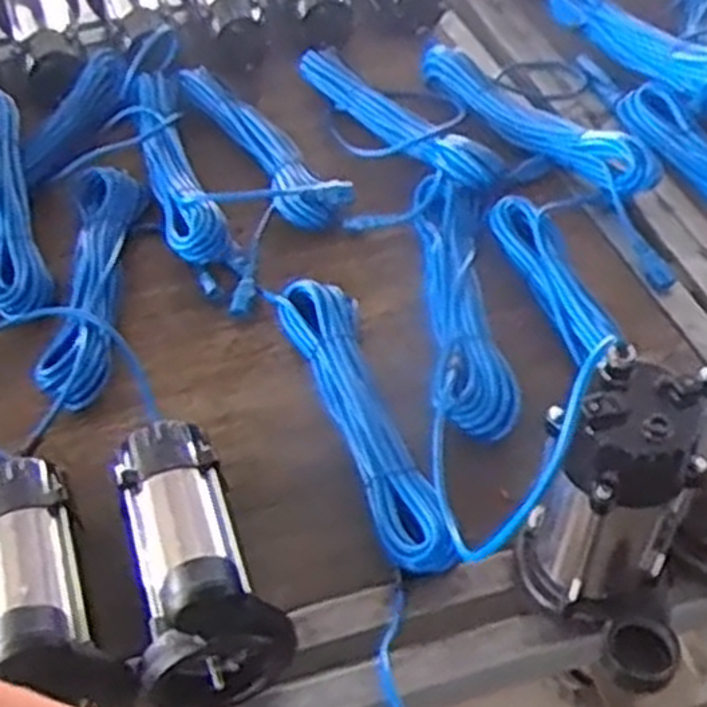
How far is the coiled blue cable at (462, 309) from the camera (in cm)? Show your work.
Edges: (448, 177), (477, 440)
Real size ≈ 28.0 cm
Apparent size = √((477 - 448)² + (440 - 177)²) = 265 px
Focal length ≈ 1000 px
Distance from the camera = focal length · real size / apparent size = 1000 · 28.0 / 265 = 105.7 cm
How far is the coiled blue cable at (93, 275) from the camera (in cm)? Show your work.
Edges: (118, 169), (65, 411)
Real size ≈ 27.4 cm
Apparent size = √((118 - 65)² + (411 - 169)²) = 248 px
Distance from the camera = focal length · real size / apparent size = 1000 · 27.4 / 248 = 110.5 cm
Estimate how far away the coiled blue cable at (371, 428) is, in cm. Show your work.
Edges: (301, 279), (435, 574)
Real size ≈ 31.3 cm
Apparent size = √((435 - 301)² + (574 - 279)²) = 324 px
Distance from the camera = focal length · real size / apparent size = 1000 · 31.3 / 324 = 96.6 cm
